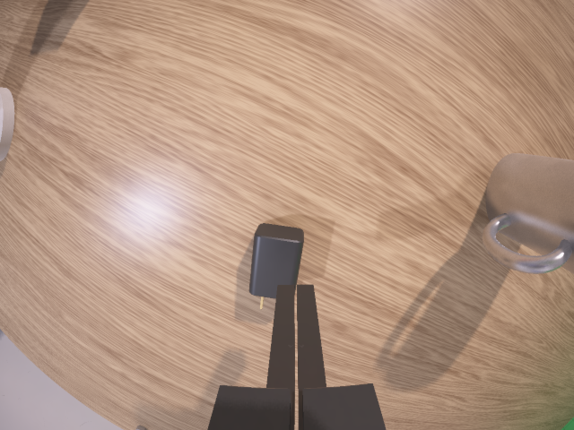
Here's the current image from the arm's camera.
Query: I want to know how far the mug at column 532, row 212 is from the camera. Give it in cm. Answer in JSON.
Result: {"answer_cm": 11.7}
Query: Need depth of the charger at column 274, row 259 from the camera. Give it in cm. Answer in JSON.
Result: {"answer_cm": 15.9}
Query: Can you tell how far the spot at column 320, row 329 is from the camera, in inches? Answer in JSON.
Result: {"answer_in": 8.0}
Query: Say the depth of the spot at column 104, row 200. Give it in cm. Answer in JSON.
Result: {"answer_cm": 18.5}
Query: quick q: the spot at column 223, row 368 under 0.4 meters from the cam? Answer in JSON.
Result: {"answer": true}
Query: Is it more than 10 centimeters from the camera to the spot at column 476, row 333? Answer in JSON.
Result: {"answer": true}
